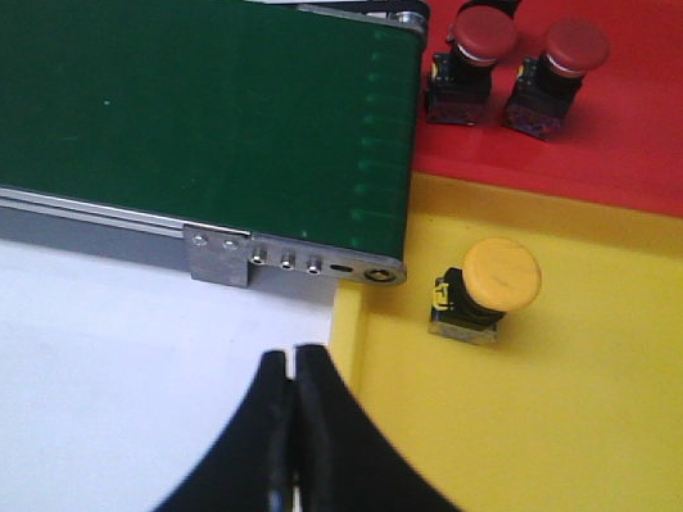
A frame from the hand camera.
Query: How far in the gripper's pointing direction does the red tray at (628, 150) lie beyond the fingertips?
A) 32.6 cm
B) 48.3 cm
C) 22.1 cm
Result: A) 32.6 cm
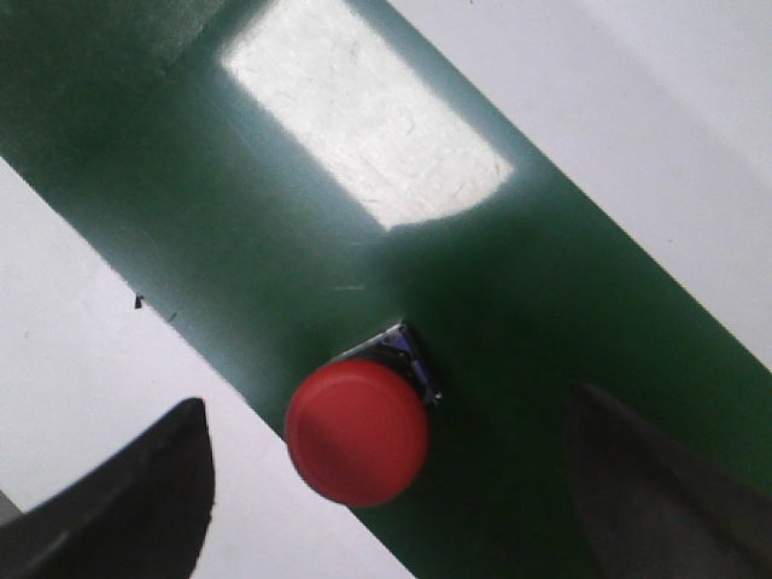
Query: How far in the gripper's pointing direction does the red button at (357, 425) lie beyond the fingertips?
Result: 1.5 cm.
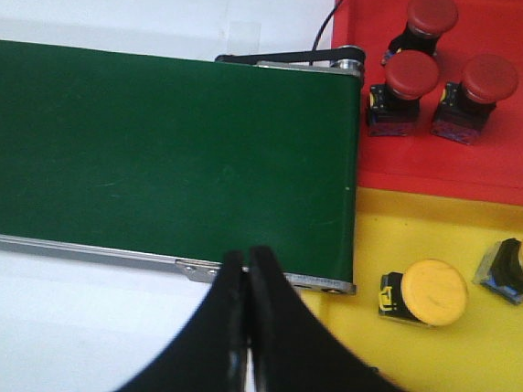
Query: How far in the gripper's pointing direction does the yellow tray at (487, 353) lie beyond the fingertips?
A) 24.8 cm
B) 15.4 cm
C) 9.5 cm
D) 40.1 cm
Result: B) 15.4 cm
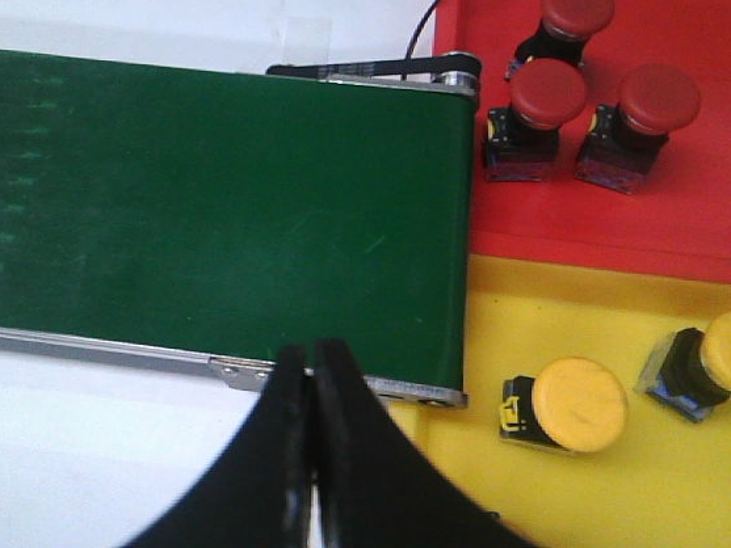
Query: How far in the gripper's pointing direction does the cap at (578, 396) lie beyond the fingertips?
A) 12.6 cm
B) 8.9 cm
C) 6.3 cm
Result: A) 12.6 cm
